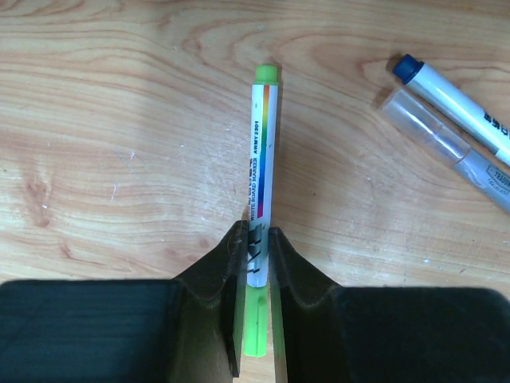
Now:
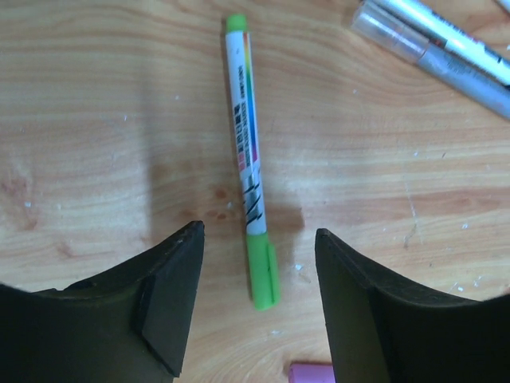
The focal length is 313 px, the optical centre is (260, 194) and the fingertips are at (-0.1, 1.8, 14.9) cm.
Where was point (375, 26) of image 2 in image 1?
[408, 117]
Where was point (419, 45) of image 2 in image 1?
[458, 149]
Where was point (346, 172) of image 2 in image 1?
[337, 258]
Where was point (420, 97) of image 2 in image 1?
[449, 202]
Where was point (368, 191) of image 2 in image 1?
[358, 283]
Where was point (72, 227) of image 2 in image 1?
[75, 234]
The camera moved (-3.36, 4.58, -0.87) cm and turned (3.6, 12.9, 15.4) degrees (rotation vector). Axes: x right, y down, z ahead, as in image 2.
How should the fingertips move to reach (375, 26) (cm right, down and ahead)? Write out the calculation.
In image 1: (408, 117)
Lens distortion: small
Corrected for the turn = (408, 117) rotated by (-3.6, -12.9, -15.4) degrees = (308, 117)
Disparity in y = 117 - 26 = 91 px
Pixels from centre = 117 - 194 = -77 px
Depth = (focal length × move down - pixels from centre × move ahead) / disparity = (313 × 4.58 - (-77) × (-0.87)) / 91 = (1433.54 - 66.99) / 91 = 1366.55 / 91 = 15.0 cm
Right of the camera ≈ 5.6 cm
Down from the camera ≈ -8.2 cm
Offset = (right, down, depth) - fingertips = (5.6, -8.2, 15.0) - (-0.1, 1.8, 14.9) = (5.7, -10.0, 0.1) cm
Would the fingertips close on that exact spot? no
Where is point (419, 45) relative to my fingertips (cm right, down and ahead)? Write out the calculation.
In image 1: (458, 149)
Lens distortion: small
Corrected for the turn = (458, 149) rotated by (-3.6, -12.9, -15.4) degrees = (356, 136)
Disparity in y = 136 - 45 = 91 px
Pixels from centre = 136 - 194 = -58 px
Depth = (focal length × move down - pixels from centre × move ahead) / disparity = (313 × 4.58 - (-58) × (-0.87)) / 91 = (1433.54 - 50.46) / 91 = 1383.08 / 91 = 15.2 cm
Right of the camera ≈ 7.9 cm
Down from the camera ≈ -7.3 cm
Offset = (right, down, depth) - fingertips = (7.9, -7.3, 15.2) - (-0.1, 1.8, 14.9) = (8.0, -9.1, 0.3) cm
Would the fingertips close on that exact spot? no
